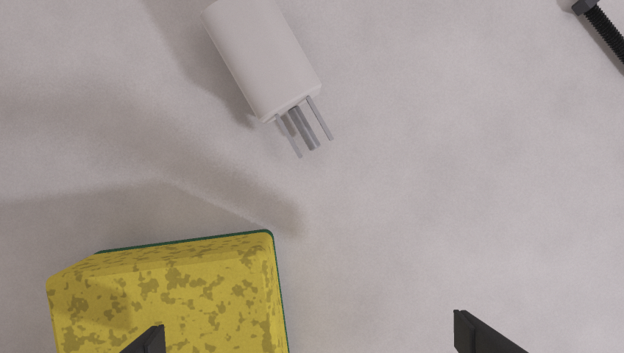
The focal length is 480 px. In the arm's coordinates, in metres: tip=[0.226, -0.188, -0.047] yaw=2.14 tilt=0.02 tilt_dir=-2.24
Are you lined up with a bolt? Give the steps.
Bolt: at (601, 25)
Going straight down, the gripper lands at: (309, 286)
Gap right in the image: about 0.117 m
Gap up in the image: about 0.099 m
Image right, in the arm's axes = (cos(yaw), sin(yaw)) = (cos(2.14), sin(2.14)) = (-0.539, 0.842)
Image up, in the arm's axes = (-sin(yaw), cos(yaw)) = (-0.842, -0.539)
Move = gap right * image right + gap up * image up = 0.117 * (-0.539, 0.842) + 0.099 * (-0.842, -0.539) = (-0.146, 0.045) m
Target = tip + move = (0.226, -0.188) + (-0.146, 0.045) = (0.080, -0.143) m
Length of the move = sqrt((-0.146)^2 + 0.045^2) = 0.153 m
Lined up (within 0.02 m)? 0.153 >= 0.02, so no
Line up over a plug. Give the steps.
Plug: at (266, 62)
Going straight down, the gripper lands at: (309, 286)
Gap right in the image: about -0.011 m
Gap up in the image: about 0.085 m
Image right, in the arm's axes = (cos(yaw), sin(yaw)) = (cos(2.14), sin(2.14)) = (-0.539, 0.842)
Image up, in the arm's axes = (-sin(yaw), cos(yaw)) = (-0.842, -0.539)
Move = gap right * image right + gap up * image up = -0.011 * (-0.539, 0.842) + 0.085 * (-0.842, -0.539) = (-0.066, -0.055) m
Target = tip + move = (0.226, -0.188) + (-0.066, -0.055) = (0.160, -0.243) m
Length of the move = sqrt((-0.066)^2 + (-0.055)^2) = 0.086 m
Lined up already (within 0.02 m)? 0.086 >= 0.02, so no
